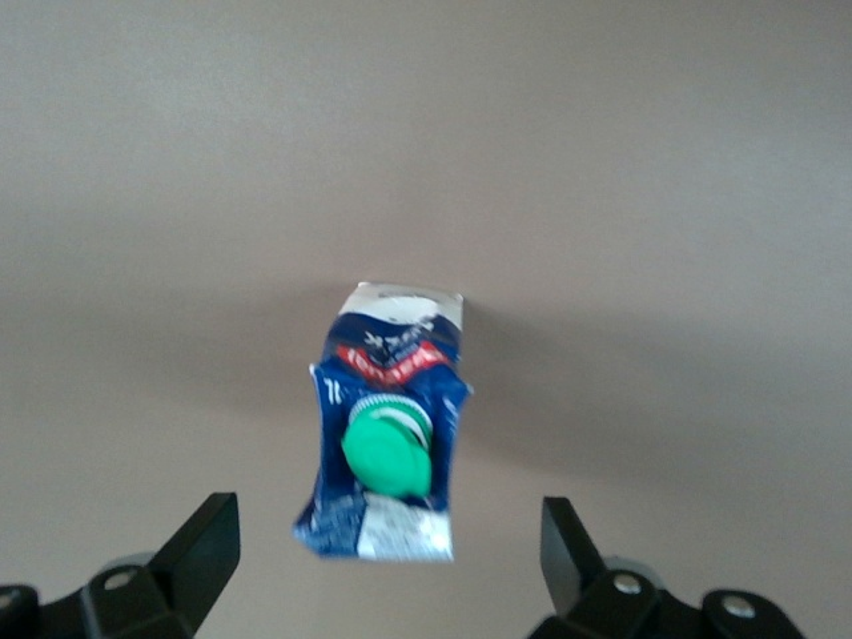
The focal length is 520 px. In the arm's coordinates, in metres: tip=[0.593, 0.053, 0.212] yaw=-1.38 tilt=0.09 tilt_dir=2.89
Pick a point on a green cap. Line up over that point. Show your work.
Green cap: at (389, 433)
Going straight down, the gripper lands at: (400, 481)
Error right in the picture ≈ -0.002 m
Error up in the picture ≈ 0.019 m
Picture right, in the arm's axes = (cos(yaw), sin(yaw)) = (cos(-1.38), sin(-1.38)) = (0.190, -0.982)
Picture up, in the arm's axes = (-sin(yaw), cos(yaw)) = (0.982, 0.190)
Move = error right · picture right + error up · picture up = -0.002 · (0.190, -0.982) + 0.019 · (0.982, 0.190) = (0.018, 0.006) m
New position = tip + move = (0.593, 0.053) + (0.018, 0.006) = (0.611, 0.059) m
Distance to move = √(0.018² + 0.006²) = 0.019 m
Lined up to begin with (within 0.02 m)? 0.019 < 0.02, so yes
